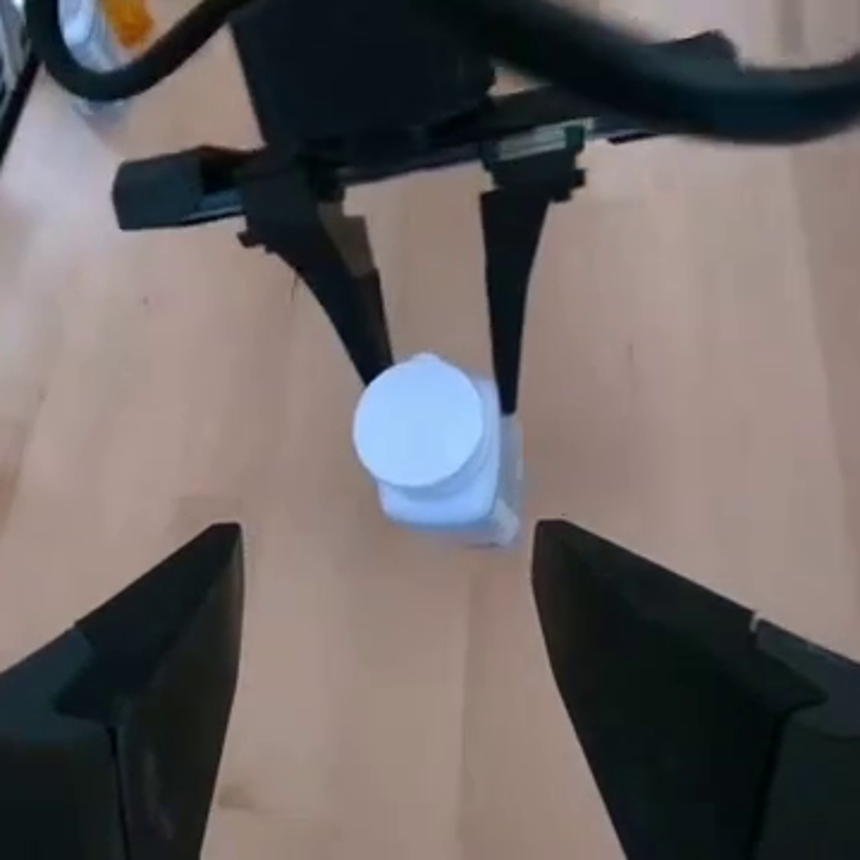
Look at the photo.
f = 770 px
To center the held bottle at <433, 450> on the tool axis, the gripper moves 1.9 centimetres to the right and 2.7 centimetres down.
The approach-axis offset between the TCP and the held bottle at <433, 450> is 10.7 centimetres.
